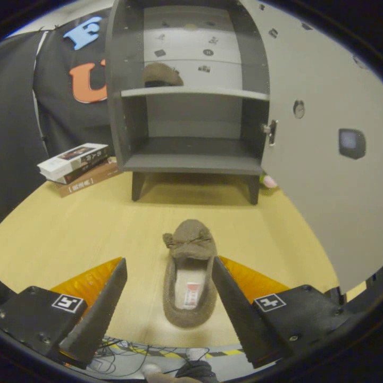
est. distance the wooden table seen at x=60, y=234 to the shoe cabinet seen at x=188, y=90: 0.477 metres
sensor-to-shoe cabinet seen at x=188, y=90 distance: 0.297 metres
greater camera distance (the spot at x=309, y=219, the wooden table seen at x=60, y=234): the wooden table seen at x=60, y=234
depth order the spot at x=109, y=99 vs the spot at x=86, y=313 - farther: the spot at x=109, y=99
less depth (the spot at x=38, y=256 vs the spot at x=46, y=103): the spot at x=38, y=256
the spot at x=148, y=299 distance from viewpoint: 0.220 metres
